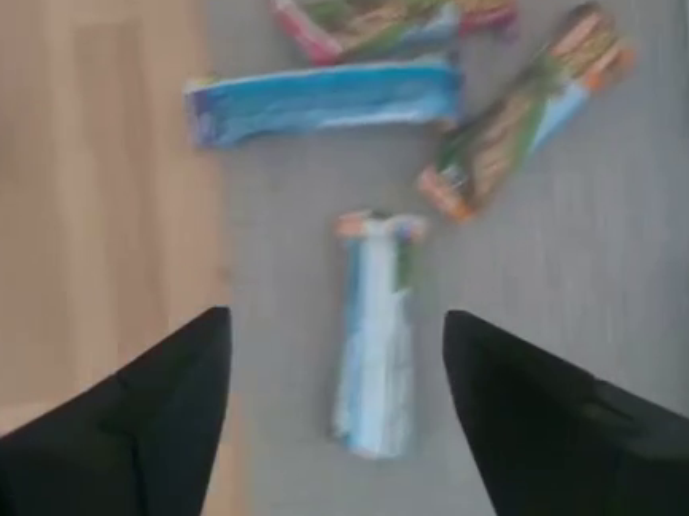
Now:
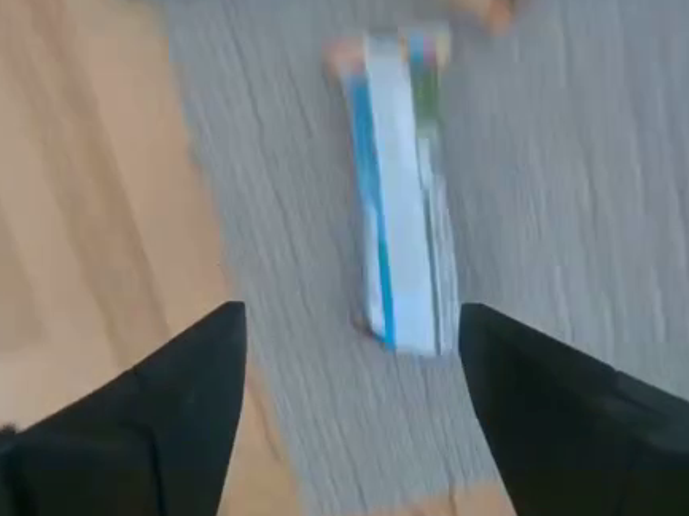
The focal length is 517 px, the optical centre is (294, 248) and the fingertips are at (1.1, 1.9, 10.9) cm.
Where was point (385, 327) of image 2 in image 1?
[351, 429]
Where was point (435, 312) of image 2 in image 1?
[390, 425]
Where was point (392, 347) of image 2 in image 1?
[354, 445]
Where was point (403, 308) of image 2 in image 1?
[367, 416]
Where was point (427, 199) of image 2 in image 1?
[395, 340]
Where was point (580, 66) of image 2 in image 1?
[517, 261]
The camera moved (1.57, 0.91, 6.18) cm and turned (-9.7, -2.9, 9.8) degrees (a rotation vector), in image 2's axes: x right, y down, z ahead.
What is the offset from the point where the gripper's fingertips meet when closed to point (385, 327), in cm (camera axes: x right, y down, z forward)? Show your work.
In image 1: (351, 429)
Lens distortion: small
With the camera's turn undone = (351, 429) rotated by (9.7, 2.9, -9.8) degrees = (396, 323)
Shift in x = 396 - 385 = 11 px
Pixels from centre = 396 - 294 = 102 px
Depth = (focal length * move right - pixels from centre * move ahead) / shift = (517 * 1.57 - 102 * 6.18) / 11 = (811.69 - 630.36) / 11 = 181.33 / 11 = 16.5 cm
Right of the camera = (x - centre x) * depth / focal length = (385 - 294) * 16.5 / 517 = 2.9 cm
Down from the camera = (y - centre y) * depth / focal length = (327 - 248) * 16.5 / 517 = 2.5 cm
From the fingertips = (right, down, depth) - fingertips = (2.9, 2.5, 16.5) - (1.1, 1.9, 10.9) = (1.8, 0.6, 5.6) cm
Between the fingers? no
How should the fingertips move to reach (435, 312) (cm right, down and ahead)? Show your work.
In image 1: (390, 425)
Lens distortion: small
With the camera's turn undone = (390, 425) rotated by (9.7, 2.9, -9.8) degrees = (434, 313)
Shift in x = 434 - 435 = -1 px, too small to triangulate
Depth ≈ 17.4 cm
Right of the camera = (x - centre x) * depth / focal length = (435 - 294) * 17.4 / 517 = 4.7 cm
Down from the camera = (y - centre y) * depth / focal length = (312 - 248) * 17.4 / 517 = 2.2 cm
From the fingertips = (right, down, depth) - fingertips = (4.7, 2.2, 17.4) - (1.1, 1.9, 10.9) = (3.6, 0.3, 6.5) cm
Between the fingers? no
